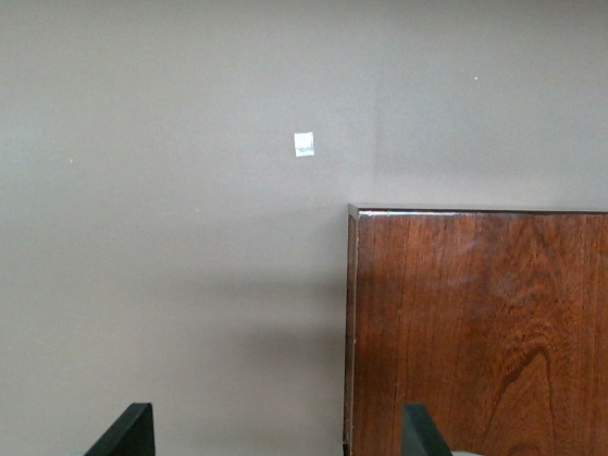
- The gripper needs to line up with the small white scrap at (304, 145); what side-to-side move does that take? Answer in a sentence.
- The lateral shift required before the jaws line up with the small white scrap at (304, 145) is 0.9 centimetres to the right.
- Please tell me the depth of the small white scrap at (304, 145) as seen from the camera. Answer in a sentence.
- The small white scrap at (304, 145) appears at a camera distance of 55.1 centimetres.
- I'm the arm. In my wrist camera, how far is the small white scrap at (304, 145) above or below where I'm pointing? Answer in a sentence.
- Looking through the wrist camera, the vertical separation between the gripper's forward line and the small white scrap at (304, 145) is 17.1 centimetres up.
